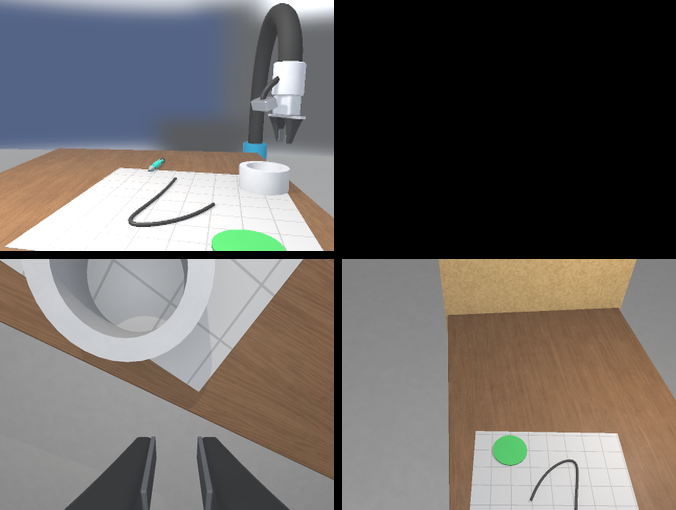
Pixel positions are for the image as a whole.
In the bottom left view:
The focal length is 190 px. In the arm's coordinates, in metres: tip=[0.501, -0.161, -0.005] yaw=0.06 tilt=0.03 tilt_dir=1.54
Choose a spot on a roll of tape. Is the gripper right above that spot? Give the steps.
Roll of tape: pixel (88, 324)
Spot straight below the gripper: (176, 384)
Error right in the image ≈ -0.055 m
Error up in the image ≈ 0.056 m
Image right, in the arm's axes = (cos(yaw), sin(yaw)) = (cos(0.06), sin(0.06)) = (0.998, 0.060)
Image up, in the arm's axes = (-sin(yaw), cos(yaw)) = (-0.060, 0.998)
Move = error right × image right + error up × image up = -0.055 × (0.998, 0.060) + 0.056 × (-0.060, 0.998) = (-0.058, 0.053) m
New position = tip + move = (0.501, -0.161) + (-0.058, 0.053) = (0.443, -0.108) m
Distance to move = √((-0.058)² + 0.053²) = 0.079 m
Lined up (within 0.02 m)? 0.079 ≥ 0.02, so no
